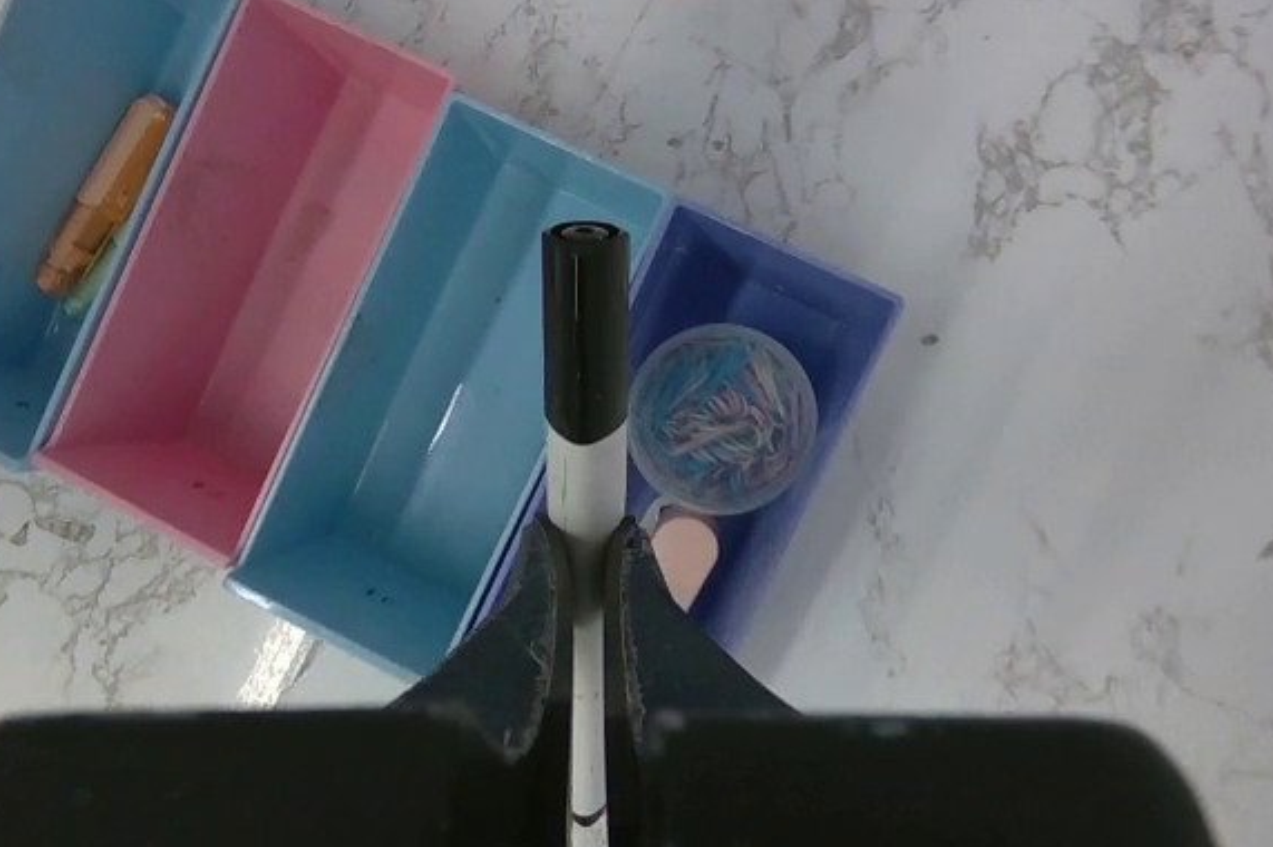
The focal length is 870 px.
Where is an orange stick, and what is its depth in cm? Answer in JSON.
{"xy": [103, 226], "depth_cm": 32.7}
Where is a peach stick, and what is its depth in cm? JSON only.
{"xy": [683, 553], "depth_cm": 28.5}
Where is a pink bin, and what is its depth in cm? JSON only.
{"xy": [232, 293], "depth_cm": 32.9}
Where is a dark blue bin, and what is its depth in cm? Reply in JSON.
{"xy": [790, 315], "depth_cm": 31.8}
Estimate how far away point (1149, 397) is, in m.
0.311
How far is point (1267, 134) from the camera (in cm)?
30.4
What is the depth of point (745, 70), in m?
0.322
